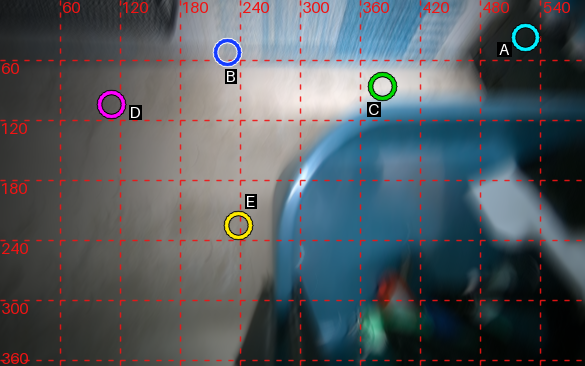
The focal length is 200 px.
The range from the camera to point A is 29 centimetres.
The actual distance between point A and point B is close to 43 centimetres.
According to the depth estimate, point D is 25 centimetres from the camera.
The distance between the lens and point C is 32 centimetres.
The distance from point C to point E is 29 centimetres.
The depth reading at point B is 33 centimetres.
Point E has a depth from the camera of 20 centimetres.
